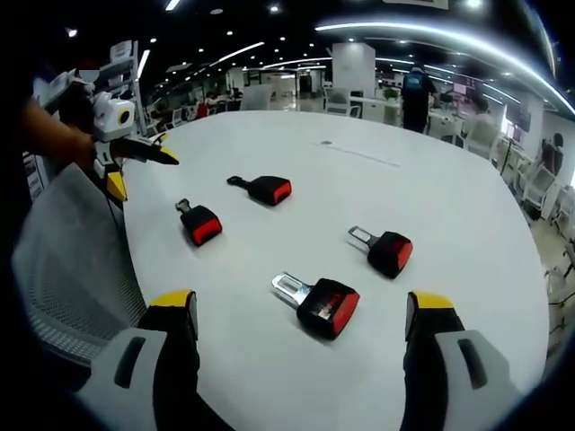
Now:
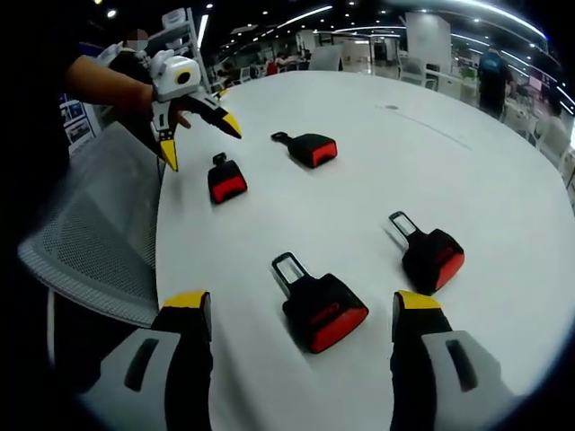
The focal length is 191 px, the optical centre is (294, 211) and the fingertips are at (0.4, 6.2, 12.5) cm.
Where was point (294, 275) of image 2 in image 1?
[293, 288]
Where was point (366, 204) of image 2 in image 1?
[326, 226]
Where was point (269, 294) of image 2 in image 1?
[277, 309]
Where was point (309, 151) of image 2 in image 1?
[271, 192]
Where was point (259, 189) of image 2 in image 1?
[231, 229]
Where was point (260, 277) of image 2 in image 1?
[264, 299]
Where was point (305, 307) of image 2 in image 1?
[313, 305]
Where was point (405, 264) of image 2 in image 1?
[369, 259]
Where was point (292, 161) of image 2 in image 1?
[253, 201]
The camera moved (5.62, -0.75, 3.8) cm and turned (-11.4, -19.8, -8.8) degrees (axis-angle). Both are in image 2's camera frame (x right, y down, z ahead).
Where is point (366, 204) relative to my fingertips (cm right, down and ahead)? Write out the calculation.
Same point in image 1: (326, 226)
Lens distortion: too large to triangulate
Estimated depth ~ 20.6 cm
Right of the camera ~ 8.1 cm
Down from the camera ~ -0.8 cm
Offset = (right, down, depth) - fingertips = (8.1, -0.8, 20.6) - (0.4, 6.2, 12.5) = (7.7, -7.0, 8.1) cm
Would closing now pinch that exact spot? no
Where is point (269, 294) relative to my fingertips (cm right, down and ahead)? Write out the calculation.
Same point in image 1: (277, 309)
Lens distortion: small
Without the rotation = (277, 309) rotated by (11.4, 19.8, 8.8) degrees = (331, 267)
Shift in x = 331 - 269 = 62 px
Pixels from centre = 331 - 294 = 37 px
Depth = (focal length * move right - pixels from centre * move ahead) / shift = (191 * 5.62 - 37 * 3.8) / 62 = (1073.42 - 140.6) / 62 = 932.82 / 62 = 15.0 cm
Right of the camera ~ -2.2 cm
Down from the camera ~ 7.1 cm
Offset = (right, down, depth) - fingertips = (-2.2, 7.1, 15.0) - (0.4, 6.2, 12.5) = (-2.6, 0.9, 2.5) cm
Would closing now pinch that exact spot? no
